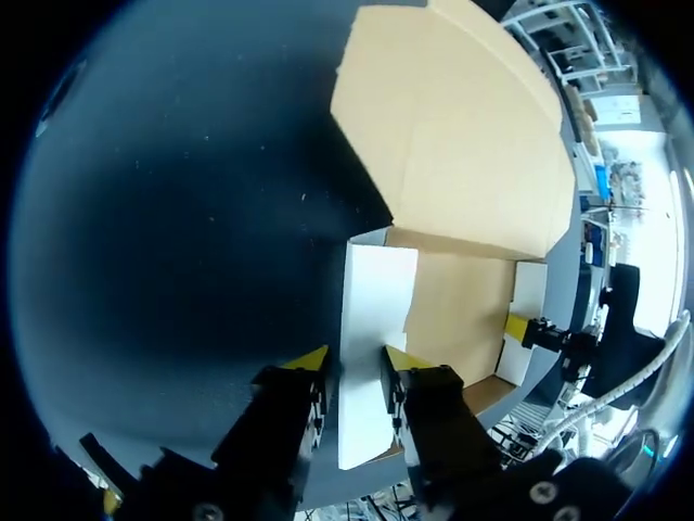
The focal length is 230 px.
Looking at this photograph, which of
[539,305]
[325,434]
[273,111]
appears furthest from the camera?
[539,305]

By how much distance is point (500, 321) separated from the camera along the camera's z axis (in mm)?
208

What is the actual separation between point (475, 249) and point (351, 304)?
107mm

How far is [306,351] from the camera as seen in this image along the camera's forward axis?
0.415 feet

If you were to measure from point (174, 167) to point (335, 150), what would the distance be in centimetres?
9.4

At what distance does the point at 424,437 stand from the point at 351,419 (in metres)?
0.070

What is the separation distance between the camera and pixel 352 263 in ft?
0.320

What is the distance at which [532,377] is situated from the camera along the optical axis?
1.023 ft

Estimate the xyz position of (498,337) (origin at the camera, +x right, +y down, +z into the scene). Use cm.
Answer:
(15.7, 7.6, 21.0)

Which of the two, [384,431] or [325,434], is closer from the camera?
[384,431]

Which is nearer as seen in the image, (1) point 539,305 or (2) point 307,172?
(2) point 307,172

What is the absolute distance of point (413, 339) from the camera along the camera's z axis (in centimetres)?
15.8

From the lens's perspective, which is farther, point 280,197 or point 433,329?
point 433,329

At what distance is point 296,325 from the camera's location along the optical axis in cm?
12.3

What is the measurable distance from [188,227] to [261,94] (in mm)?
87

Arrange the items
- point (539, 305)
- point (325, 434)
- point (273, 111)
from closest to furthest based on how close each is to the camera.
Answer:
point (273, 111) → point (325, 434) → point (539, 305)

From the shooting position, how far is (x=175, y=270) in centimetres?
9.2

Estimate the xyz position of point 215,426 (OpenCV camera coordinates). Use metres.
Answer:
(-0.096, 0.108, 0.105)

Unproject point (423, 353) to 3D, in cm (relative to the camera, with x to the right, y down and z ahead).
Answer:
(5.2, 6.6, 16.4)

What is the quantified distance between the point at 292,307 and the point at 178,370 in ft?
0.280

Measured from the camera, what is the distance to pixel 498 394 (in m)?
0.180

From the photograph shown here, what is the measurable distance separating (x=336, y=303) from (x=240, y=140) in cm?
10.8

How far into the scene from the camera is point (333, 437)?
143mm
